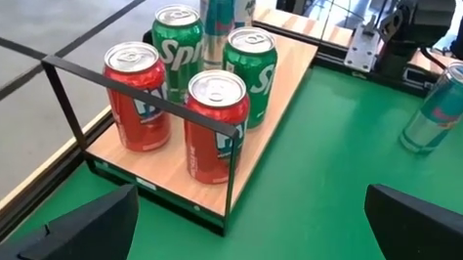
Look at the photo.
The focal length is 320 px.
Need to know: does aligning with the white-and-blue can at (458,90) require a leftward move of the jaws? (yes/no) No.
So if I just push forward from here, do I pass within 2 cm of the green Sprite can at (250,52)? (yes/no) No.
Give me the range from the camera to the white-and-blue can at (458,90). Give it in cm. About 40.2 cm.
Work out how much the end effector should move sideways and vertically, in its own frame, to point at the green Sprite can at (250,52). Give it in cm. Right 1.9 cm and up 3.1 cm.
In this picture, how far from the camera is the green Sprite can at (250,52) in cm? About 35.5 cm.
